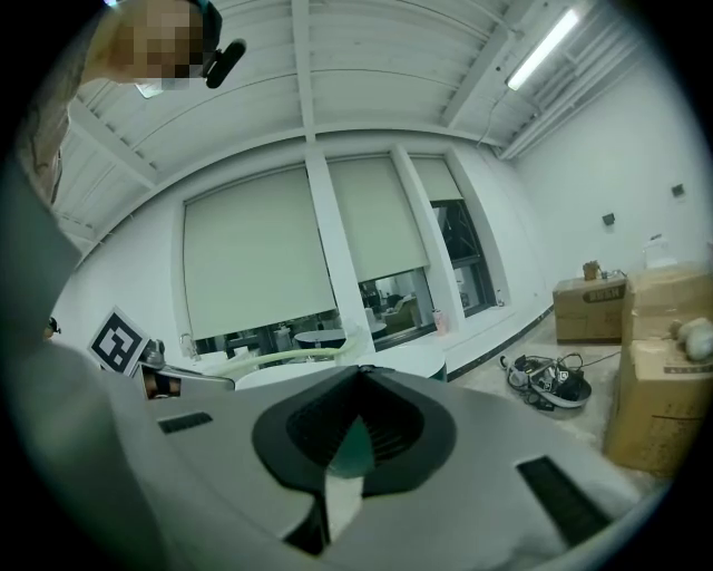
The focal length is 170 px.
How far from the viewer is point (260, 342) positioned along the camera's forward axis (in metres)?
1.43

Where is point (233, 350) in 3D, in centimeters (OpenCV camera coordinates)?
(-97.2, 52.3, 109.4)

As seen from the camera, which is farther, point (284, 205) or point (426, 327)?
point (426, 327)

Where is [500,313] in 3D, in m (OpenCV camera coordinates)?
(1.552, 0.328, 1.503)

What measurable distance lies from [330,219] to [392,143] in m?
1.26

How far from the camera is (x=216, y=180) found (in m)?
1.36

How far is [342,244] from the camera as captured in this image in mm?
1405

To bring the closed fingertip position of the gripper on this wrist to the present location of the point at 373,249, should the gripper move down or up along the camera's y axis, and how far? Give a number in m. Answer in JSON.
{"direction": "up", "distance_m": 0.379}

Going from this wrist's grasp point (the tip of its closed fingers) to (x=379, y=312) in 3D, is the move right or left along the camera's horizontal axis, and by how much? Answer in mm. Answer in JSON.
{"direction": "right", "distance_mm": 230}

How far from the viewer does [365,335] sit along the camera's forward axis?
134.5 cm

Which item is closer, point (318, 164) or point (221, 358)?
point (221, 358)

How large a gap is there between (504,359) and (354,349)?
69.66 inches

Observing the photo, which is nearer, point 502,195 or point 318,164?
point 318,164

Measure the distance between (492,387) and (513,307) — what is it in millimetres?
1037

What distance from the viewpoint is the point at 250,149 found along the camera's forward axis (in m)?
1.36

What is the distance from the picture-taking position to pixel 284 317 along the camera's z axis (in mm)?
1401

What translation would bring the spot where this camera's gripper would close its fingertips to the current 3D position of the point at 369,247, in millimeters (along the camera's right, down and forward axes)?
(114, -400, 1464)

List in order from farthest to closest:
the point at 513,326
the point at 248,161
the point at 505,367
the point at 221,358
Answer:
the point at 513,326 → the point at 248,161 → the point at 505,367 → the point at 221,358

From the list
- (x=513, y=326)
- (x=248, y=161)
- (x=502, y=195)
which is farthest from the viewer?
(x=502, y=195)

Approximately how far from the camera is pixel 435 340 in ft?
4.79

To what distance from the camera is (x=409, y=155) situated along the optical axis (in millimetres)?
1783

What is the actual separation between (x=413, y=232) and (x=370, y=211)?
493 mm

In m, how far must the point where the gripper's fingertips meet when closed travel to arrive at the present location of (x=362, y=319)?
1.27

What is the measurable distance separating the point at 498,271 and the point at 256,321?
262.1cm

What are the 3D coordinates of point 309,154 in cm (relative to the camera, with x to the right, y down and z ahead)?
(-51.0, -135.2, 147.9)

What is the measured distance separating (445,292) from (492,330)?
69.6 centimetres

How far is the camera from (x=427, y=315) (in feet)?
5.91
